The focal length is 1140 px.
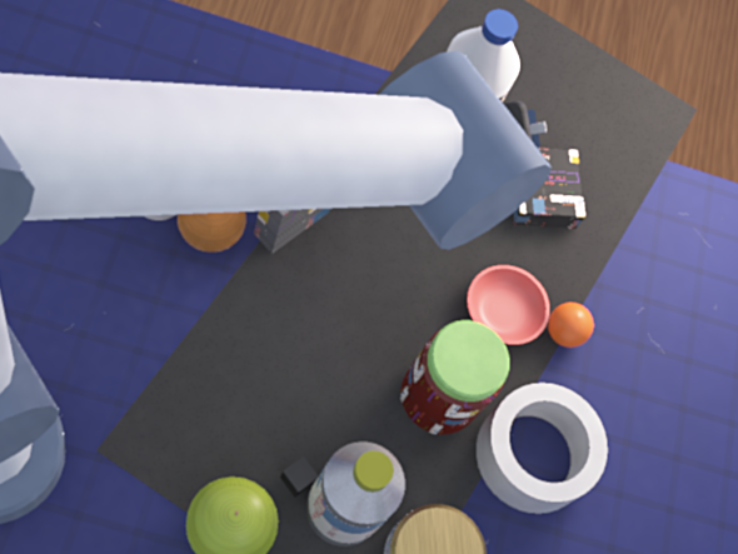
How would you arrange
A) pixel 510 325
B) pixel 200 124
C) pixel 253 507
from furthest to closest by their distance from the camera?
pixel 510 325 → pixel 253 507 → pixel 200 124

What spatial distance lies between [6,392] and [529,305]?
1.760ft

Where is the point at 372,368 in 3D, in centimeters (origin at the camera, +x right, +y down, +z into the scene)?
(0.3, 8.5, 106.4)

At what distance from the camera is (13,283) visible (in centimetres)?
103.1

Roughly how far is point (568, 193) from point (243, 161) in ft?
1.999

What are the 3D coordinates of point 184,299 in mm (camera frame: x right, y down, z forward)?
(-171, 21, 1056)

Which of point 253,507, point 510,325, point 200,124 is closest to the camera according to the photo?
point 200,124

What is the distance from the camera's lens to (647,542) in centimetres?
105.0

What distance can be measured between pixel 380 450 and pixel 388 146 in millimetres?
327

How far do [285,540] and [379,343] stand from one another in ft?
0.674

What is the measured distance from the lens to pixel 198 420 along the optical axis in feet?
3.322

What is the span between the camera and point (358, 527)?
3.014 ft

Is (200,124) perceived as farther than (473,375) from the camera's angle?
No

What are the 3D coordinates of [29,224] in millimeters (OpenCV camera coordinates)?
(-314, -49, 1056)

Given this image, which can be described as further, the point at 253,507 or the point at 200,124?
the point at 253,507

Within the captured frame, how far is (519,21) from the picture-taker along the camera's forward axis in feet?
4.142

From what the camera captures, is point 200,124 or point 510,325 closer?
point 200,124

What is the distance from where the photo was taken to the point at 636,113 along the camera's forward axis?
48.95 inches

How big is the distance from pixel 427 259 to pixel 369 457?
289 mm

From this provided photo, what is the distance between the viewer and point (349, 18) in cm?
222.9

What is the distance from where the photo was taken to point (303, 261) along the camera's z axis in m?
1.094

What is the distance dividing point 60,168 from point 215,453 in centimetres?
51.7

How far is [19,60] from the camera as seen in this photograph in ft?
3.683
